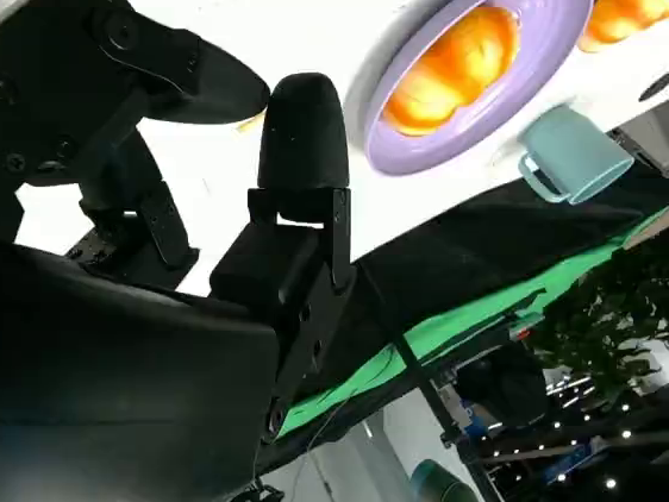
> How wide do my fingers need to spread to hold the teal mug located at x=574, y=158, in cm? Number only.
11.6
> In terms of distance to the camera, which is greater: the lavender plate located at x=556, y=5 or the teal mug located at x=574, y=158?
teal mug
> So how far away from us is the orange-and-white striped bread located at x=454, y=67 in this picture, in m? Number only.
0.303
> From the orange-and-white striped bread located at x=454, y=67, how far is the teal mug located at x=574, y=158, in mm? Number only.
288
